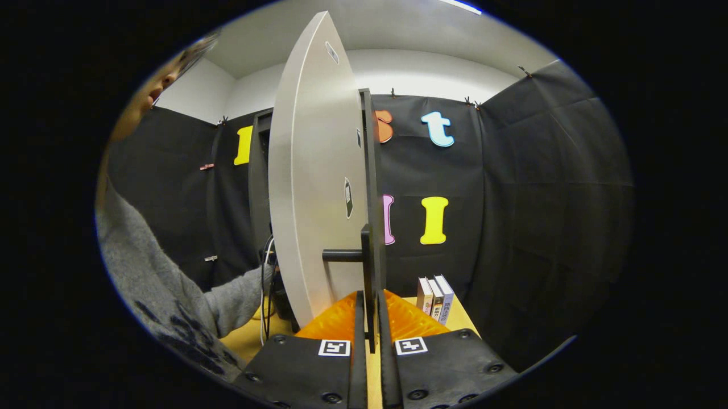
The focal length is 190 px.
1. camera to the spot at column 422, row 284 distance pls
Approx. 576 millimetres
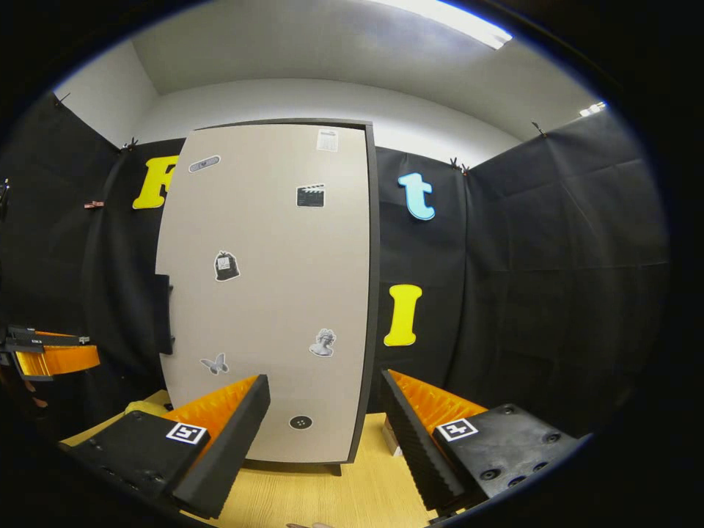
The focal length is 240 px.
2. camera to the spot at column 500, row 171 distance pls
Approx. 870 millimetres
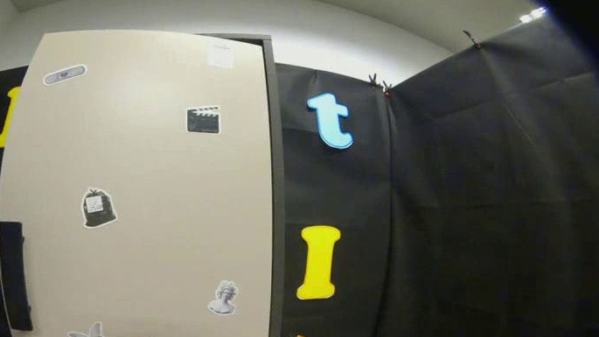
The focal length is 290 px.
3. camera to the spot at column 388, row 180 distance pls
Approx. 1084 millimetres
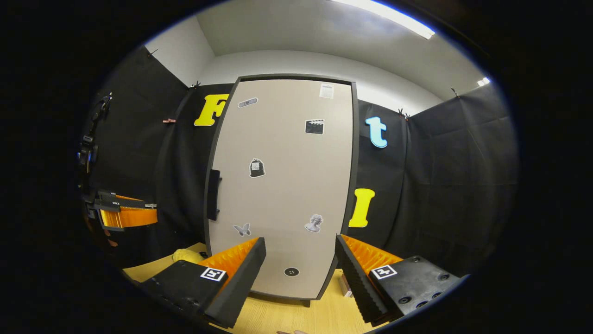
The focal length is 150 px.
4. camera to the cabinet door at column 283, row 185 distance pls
Approx. 311 millimetres
